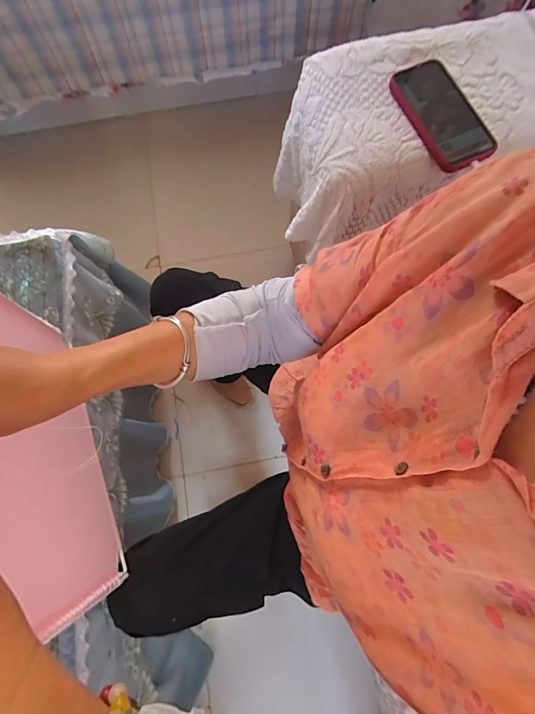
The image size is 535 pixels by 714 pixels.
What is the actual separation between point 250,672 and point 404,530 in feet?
3.099

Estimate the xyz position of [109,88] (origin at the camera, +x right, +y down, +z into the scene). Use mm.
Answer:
(-407, -693, 931)

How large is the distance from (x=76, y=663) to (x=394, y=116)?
2.799 feet

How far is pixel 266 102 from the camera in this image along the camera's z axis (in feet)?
4.266

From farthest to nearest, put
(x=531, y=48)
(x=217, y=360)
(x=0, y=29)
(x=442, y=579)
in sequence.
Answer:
(x=0, y=29) → (x=531, y=48) → (x=217, y=360) → (x=442, y=579)

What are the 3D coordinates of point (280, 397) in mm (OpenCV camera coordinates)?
(17, 54, 482)

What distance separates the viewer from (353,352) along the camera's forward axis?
0.272 m

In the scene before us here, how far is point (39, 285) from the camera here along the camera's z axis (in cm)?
59.5

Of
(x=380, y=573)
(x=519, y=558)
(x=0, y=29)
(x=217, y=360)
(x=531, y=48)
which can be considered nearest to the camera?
(x=519, y=558)

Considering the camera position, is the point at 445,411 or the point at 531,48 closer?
the point at 445,411

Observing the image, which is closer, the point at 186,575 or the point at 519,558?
the point at 519,558

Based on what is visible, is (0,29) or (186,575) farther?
(0,29)

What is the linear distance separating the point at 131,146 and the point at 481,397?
5.184 ft

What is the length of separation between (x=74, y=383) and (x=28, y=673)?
161mm

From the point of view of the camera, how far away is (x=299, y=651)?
3.002 ft

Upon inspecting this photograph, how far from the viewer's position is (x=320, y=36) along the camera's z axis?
903mm

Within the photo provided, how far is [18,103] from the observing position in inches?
35.88

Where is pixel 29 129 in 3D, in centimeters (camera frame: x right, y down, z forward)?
(-81.0, -77.4, 122.9)

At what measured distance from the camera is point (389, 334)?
0.248 meters

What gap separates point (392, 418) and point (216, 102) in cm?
138.4

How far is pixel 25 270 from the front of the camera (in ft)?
1.972

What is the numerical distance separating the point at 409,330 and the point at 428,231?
0.064 metres

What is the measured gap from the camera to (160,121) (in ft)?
4.271
